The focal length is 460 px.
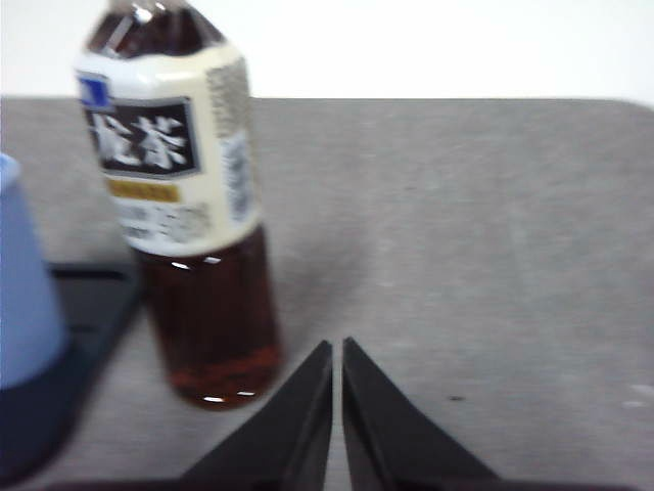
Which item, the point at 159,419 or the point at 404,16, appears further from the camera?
the point at 404,16

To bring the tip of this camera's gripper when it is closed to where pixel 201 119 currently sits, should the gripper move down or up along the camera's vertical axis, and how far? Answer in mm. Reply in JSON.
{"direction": "up", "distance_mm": 74}

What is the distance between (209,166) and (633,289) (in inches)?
11.63

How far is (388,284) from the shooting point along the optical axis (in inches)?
12.71

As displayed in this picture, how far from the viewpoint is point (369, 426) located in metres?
0.081

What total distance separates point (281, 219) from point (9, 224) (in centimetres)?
20.9

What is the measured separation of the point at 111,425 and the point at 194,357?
56 mm

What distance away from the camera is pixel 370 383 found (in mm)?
95

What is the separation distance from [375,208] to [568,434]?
9.30 inches

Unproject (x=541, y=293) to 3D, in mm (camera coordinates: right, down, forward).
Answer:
(140, 33, 315)

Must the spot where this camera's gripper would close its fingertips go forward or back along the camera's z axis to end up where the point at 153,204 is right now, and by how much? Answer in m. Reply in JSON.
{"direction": "forward", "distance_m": 0.054}

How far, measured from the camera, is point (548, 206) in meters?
0.412

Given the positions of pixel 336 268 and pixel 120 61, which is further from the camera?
pixel 336 268

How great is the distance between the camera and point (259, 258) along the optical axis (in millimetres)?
219

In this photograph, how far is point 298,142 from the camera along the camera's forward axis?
535 millimetres

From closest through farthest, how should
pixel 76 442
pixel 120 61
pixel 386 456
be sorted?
pixel 386 456 → pixel 120 61 → pixel 76 442

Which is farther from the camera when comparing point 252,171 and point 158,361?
point 158,361

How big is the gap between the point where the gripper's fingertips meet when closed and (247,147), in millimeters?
101

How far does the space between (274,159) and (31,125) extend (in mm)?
323

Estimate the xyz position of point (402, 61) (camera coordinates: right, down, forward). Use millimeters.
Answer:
(94, -256, 649)

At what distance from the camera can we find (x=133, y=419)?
0.235 m

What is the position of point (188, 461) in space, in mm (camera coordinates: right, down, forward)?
(-69, 102, 217)

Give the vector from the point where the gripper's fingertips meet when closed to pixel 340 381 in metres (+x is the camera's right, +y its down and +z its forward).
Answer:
(0.002, 0.046, 0.129)

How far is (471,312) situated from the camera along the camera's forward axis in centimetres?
30.0

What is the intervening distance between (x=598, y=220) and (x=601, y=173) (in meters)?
0.099

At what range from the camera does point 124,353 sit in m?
0.271

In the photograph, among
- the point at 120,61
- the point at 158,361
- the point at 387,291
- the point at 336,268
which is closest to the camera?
the point at 120,61
